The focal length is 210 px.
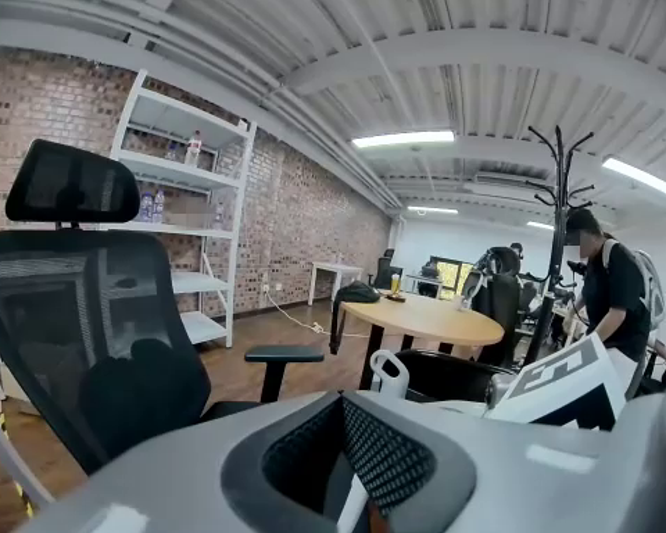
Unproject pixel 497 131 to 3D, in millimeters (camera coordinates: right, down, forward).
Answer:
(2191, -1907, 2184)

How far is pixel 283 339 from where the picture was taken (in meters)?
2.10

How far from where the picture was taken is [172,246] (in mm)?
1703

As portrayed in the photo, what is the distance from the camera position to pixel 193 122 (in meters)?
1.28

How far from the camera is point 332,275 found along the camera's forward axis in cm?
405.4

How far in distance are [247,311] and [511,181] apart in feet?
15.26

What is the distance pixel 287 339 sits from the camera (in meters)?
2.11

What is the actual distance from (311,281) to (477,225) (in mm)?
4238

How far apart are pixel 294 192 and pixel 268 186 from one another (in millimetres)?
483

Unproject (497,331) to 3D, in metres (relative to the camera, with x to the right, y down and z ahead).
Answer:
(0.826, 0.304, 0.853)

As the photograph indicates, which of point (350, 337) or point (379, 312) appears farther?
point (350, 337)

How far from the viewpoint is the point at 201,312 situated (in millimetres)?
1913

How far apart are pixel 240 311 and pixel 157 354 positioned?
85.35 inches

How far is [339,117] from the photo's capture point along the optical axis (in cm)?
283.9

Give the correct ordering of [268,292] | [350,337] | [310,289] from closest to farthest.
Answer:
1. [350,337]
2. [268,292]
3. [310,289]

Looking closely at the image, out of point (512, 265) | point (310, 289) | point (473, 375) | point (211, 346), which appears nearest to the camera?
point (473, 375)

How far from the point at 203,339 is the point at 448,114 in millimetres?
3661

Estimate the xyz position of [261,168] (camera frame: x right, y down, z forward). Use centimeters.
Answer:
(-86.6, -121.0, 242.2)

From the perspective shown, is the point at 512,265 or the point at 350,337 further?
the point at 350,337

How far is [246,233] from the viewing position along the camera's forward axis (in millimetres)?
2380

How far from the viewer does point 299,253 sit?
3210 millimetres

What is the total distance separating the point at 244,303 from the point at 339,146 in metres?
2.63

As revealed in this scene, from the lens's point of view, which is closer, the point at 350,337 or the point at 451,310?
the point at 451,310
